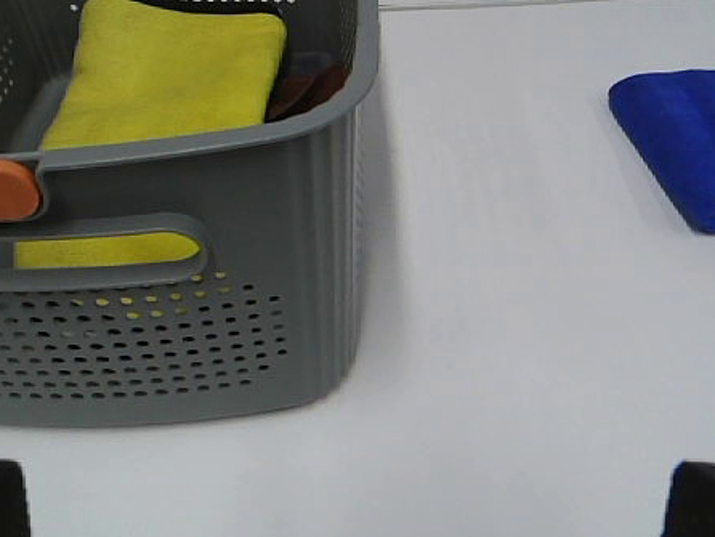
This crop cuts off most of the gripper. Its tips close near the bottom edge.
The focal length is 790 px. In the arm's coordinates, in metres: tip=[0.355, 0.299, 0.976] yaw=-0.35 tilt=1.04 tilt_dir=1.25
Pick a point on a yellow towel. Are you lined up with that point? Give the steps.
Yellow towel: at (169, 79)
Going straight down, the gripper lands: below the image
Offset right in the image ≈ -0.114 m
Offset up in the image ≈ 0.365 m
Image right, in the arm's axes = (cos(yaw), sin(yaw)) = (cos(-0.35), sin(-0.35)) = (0.939, -0.343)
Image up, in the arm's axes = (-sin(yaw), cos(yaw)) = (0.343, 0.939)
Move = offset right × image right + offset up × image up = -0.114 × (0.939, -0.343) + 0.365 × (0.343, 0.939) = (0.018, 0.382) m
Goal = tip + move = (0.355, 0.299) + (0.018, 0.382) = (0.373, 0.681) m
Length of the move = √(0.018² + 0.382²) = 0.382 m
Lined up (within 0.02 m)? 0.382 ≥ 0.02, so no
